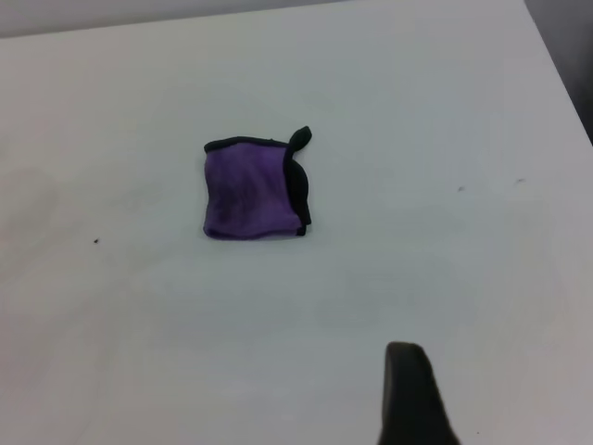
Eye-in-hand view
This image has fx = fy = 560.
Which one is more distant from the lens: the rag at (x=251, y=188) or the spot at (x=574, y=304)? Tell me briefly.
The rag at (x=251, y=188) is farther.

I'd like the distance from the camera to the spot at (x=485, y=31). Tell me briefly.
Depth: 69.9 cm.

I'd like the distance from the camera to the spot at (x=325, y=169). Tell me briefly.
About 60.3 cm from the camera.

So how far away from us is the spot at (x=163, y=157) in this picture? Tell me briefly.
Close to 62.8 cm.

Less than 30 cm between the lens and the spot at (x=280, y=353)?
No.

